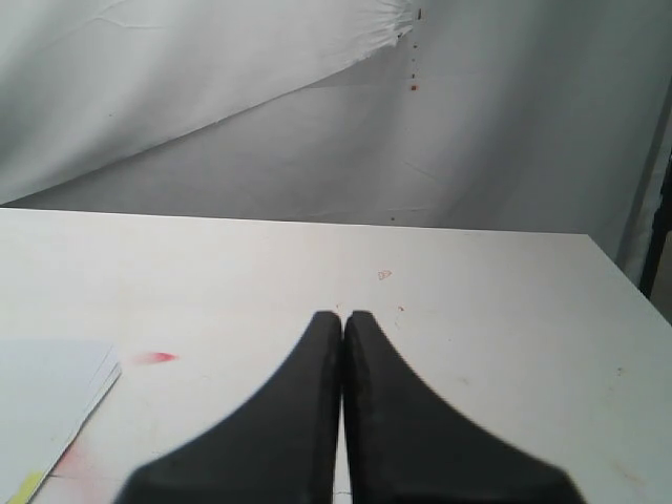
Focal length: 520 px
- TCP correction for the paper at pixel [55, 382]: left by 21 cm, down by 17 cm
- forward gap from the gripper tips along the gripper's axis to the paper at pixel [55, 382]: 23 cm
